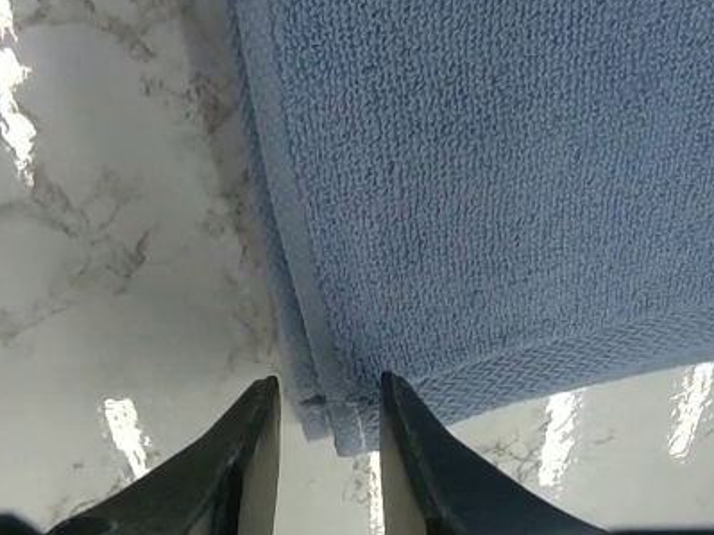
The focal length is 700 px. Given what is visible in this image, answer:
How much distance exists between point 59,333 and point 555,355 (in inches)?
4.33

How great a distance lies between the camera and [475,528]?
0.073 metres

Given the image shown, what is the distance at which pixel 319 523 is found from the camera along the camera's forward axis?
188 millimetres

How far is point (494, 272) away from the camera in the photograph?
150mm

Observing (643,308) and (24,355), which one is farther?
(643,308)

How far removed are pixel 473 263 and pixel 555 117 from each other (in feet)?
0.108

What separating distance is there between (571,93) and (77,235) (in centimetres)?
9.6

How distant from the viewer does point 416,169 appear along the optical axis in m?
0.134

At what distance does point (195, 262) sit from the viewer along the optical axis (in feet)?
0.454

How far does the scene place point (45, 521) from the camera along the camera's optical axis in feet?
0.531

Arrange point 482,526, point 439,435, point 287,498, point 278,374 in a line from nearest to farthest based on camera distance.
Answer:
point 482,526 < point 439,435 < point 278,374 < point 287,498

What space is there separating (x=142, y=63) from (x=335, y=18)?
1.29 inches

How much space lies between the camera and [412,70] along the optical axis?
0.409 ft

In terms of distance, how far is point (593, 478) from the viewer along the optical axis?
0.691 ft

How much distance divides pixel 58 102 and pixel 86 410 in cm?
6.8

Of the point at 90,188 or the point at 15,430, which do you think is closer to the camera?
the point at 90,188

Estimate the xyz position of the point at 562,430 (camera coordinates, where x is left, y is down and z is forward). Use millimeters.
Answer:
(-57, 46, 195)

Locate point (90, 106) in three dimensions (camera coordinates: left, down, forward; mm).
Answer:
(45, -27, 119)

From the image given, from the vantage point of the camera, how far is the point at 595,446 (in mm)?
202

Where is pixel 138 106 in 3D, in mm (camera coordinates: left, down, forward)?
(37, -28, 121)

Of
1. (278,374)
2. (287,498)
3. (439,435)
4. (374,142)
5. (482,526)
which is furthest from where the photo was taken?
(287,498)

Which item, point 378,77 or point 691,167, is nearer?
point 378,77
